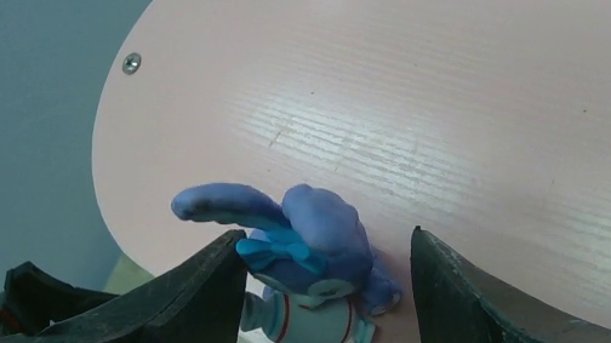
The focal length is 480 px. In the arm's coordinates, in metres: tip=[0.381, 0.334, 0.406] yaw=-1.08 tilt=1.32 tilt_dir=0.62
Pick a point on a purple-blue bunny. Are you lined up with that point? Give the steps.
Purple-blue bunny: at (319, 261)
Going straight down, the gripper lands at: (326, 238)
Gap right in the picture ≈ 0.006 m
Gap up in the picture ≈ -0.011 m
Picture right, in the arm's axes = (cos(yaw), sin(yaw)) = (cos(-1.08), sin(-1.08)) = (0.471, -0.882)
Picture up, in the arm's axes = (-sin(yaw), cos(yaw)) = (0.882, 0.471)
Move = gap right · picture right + gap up · picture up = 0.006 · (0.471, -0.882) + (-0.011) · (0.882, 0.471) = (-0.007, -0.010) m
New position = tip + move = (0.381, 0.334) + (-0.007, -0.010) = (0.374, 0.324) m
Length of the move = √((-0.007)² + (-0.010)²) = 0.012 m
Lined up (within 0.02 m)? 0.012 < 0.02, so yes
